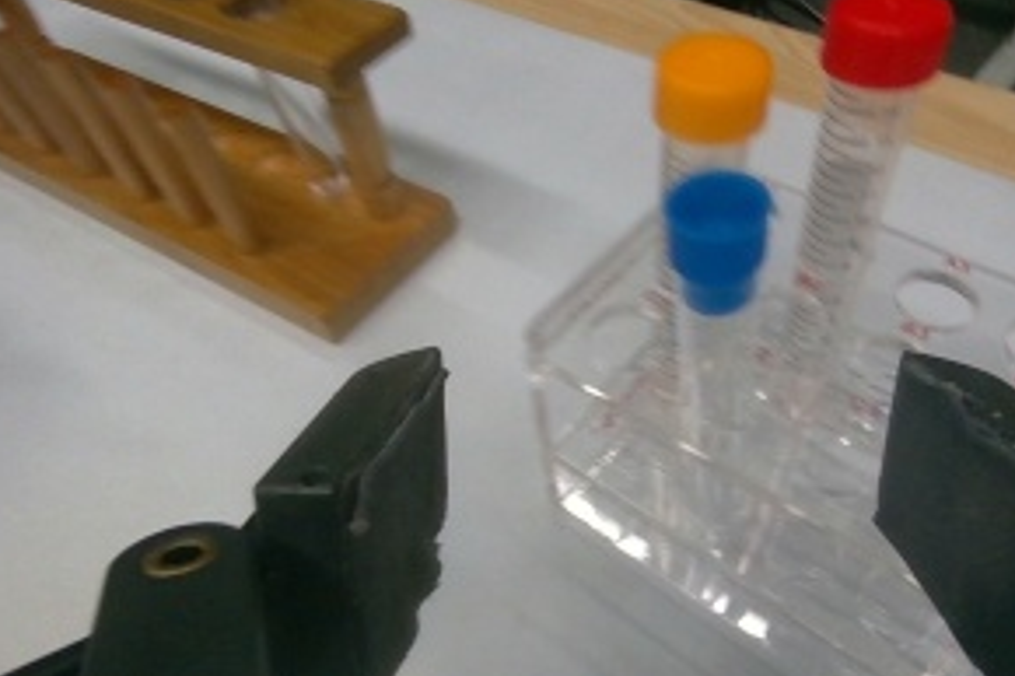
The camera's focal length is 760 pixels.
<question>If the robot picked up the wooden test-tube rack at (211, 187) and carried it to the orange cap at (712, 92), would that object end up farther from the camera or closer to it than where it started?</question>
<answer>Closer</answer>
<question>Which way, left or right, should the orange cap at (712, 92) be dragged across the image to reach the wooden test-tube rack at (211, 187)?</question>
<answer>Left</answer>
<question>So the gripper opens to 2 inches. Is the orange cap at (712, 92) narrow enough for it? Yes or no?</question>
<answer>Yes</answer>
